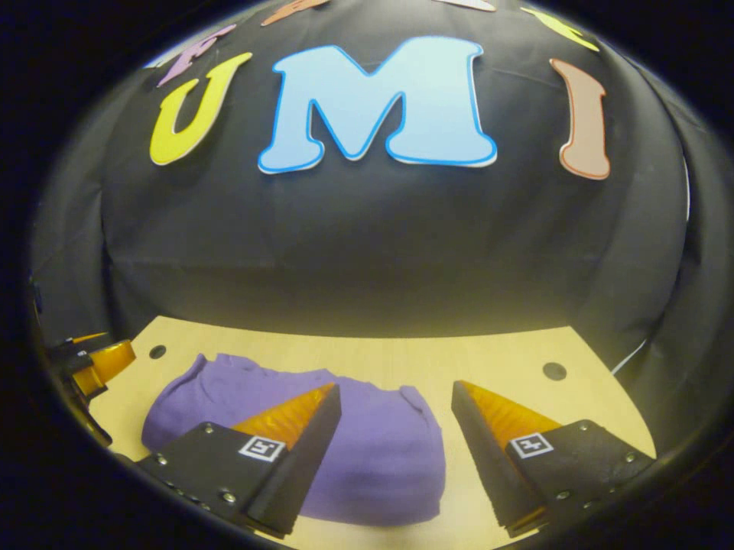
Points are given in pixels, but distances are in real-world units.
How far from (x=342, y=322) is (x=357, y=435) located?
237 millimetres

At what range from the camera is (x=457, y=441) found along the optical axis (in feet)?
0.764

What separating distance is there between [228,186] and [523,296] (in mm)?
582

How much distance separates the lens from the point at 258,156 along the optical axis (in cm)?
33.2

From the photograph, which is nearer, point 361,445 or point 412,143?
point 361,445

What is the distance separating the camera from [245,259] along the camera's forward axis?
1.332 feet

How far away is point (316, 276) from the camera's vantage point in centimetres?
40.8

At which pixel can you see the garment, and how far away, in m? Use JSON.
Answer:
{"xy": [371, 451], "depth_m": 0.225}

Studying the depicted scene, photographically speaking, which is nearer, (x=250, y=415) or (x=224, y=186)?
(x=250, y=415)

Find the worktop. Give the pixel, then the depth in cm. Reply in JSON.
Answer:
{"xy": [485, 359], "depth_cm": 37.4}

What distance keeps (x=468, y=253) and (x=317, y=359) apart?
12.95 inches

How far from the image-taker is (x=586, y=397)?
233 mm

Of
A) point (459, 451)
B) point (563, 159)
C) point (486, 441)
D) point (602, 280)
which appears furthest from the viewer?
point (602, 280)

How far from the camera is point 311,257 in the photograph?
39.3 centimetres

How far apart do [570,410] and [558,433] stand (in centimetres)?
34.1

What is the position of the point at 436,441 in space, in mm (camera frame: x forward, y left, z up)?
(233, -81, -239)

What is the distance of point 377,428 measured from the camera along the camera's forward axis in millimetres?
262

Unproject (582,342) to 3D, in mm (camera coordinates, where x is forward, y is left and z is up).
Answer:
(356, -458, -165)

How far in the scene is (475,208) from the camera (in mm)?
327
